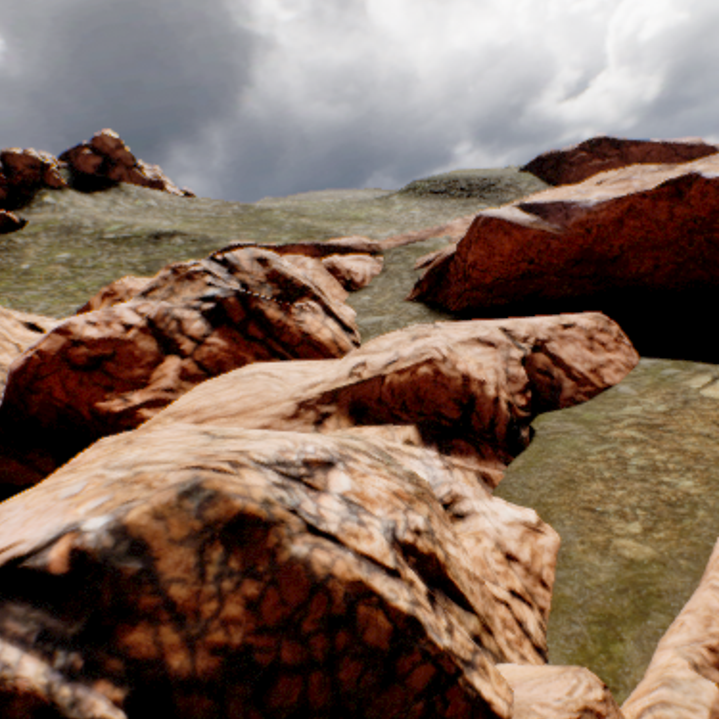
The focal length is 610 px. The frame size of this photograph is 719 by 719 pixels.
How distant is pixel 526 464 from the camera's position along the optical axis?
19.1 meters

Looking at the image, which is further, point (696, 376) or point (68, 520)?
point (696, 376)

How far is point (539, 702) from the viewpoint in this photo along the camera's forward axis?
841 cm

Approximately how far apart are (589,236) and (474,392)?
1736 centimetres

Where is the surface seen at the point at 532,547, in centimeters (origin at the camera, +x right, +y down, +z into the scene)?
(441, 480, 1477)

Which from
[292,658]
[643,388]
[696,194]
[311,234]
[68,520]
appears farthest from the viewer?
[311,234]

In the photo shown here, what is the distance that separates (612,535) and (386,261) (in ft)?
121

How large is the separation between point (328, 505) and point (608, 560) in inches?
352

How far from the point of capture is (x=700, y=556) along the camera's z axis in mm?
14179

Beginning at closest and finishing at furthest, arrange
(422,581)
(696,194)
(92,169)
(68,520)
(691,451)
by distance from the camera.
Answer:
(68,520), (422,581), (691,451), (696,194), (92,169)

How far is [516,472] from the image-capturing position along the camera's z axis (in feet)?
61.4

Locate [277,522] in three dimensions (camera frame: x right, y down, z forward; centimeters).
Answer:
(-111, 232, 868)

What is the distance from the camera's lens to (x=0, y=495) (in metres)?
22.7

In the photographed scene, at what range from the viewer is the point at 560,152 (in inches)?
3056

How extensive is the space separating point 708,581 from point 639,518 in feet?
16.6

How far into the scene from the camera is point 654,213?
1245 inches

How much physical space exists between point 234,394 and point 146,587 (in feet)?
50.2

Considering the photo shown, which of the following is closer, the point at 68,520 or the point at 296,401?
the point at 68,520

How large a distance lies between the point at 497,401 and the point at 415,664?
13.3 meters

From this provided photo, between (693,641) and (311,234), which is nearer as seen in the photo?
(693,641)

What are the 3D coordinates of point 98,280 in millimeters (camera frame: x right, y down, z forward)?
(-20330, -5931, 53653)

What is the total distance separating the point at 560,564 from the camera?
14643 mm

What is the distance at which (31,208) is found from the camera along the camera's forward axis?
72504 mm
